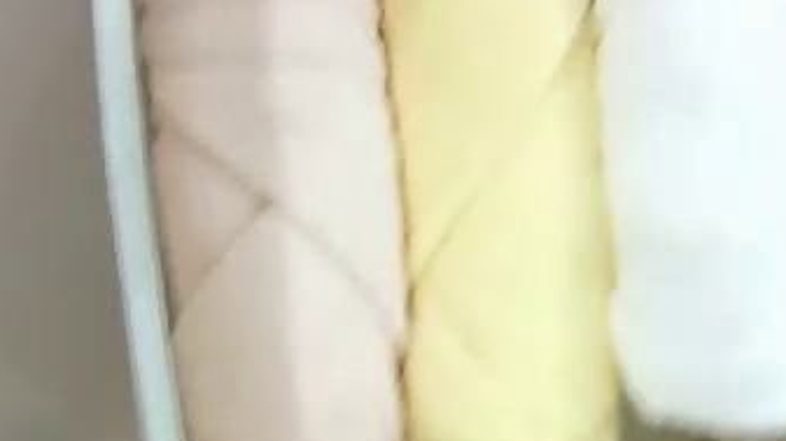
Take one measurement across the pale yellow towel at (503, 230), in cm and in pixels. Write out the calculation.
Physical size: about 6.3 cm
Edges: (408, 235), (606, 226)
Size in the image = sqrt((606 - 408)^2 + (235 - 226)^2) = 198 px
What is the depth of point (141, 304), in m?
0.182
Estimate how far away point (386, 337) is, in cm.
26.1
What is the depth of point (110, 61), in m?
0.175
